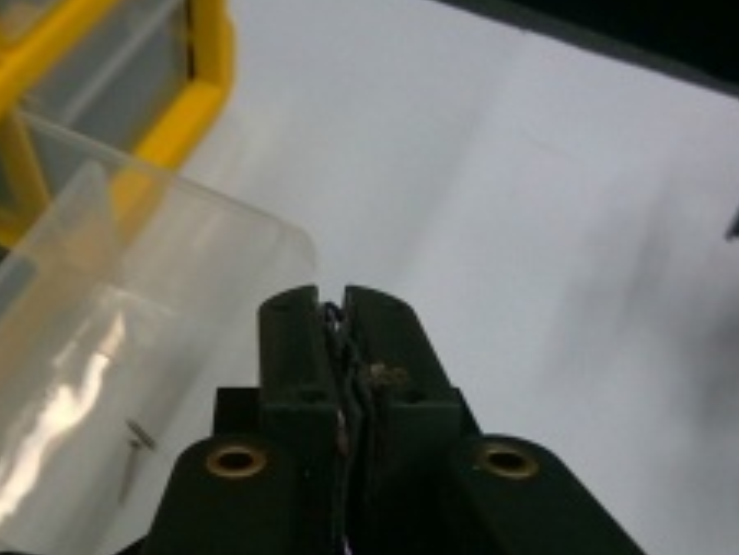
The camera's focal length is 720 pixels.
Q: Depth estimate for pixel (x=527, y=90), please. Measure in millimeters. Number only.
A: 421
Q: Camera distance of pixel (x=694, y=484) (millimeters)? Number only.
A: 306
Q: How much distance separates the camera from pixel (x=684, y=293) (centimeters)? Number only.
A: 35.9
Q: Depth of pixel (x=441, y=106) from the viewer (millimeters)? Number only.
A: 404
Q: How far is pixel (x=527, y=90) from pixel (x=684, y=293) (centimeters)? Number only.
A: 14.2
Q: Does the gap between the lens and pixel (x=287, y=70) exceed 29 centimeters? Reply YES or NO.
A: YES
